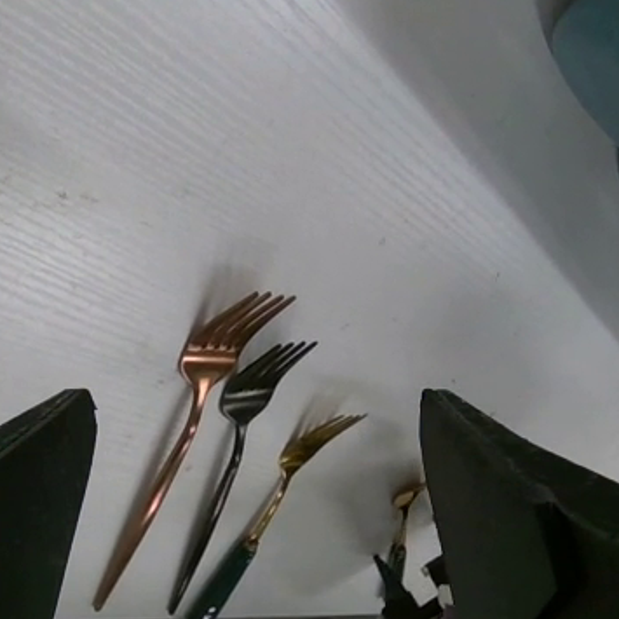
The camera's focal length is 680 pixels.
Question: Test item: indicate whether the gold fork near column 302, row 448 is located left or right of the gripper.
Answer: right

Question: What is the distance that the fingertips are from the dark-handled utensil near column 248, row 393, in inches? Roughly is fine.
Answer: 6

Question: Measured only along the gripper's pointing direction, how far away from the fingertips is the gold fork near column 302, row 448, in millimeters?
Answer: 94

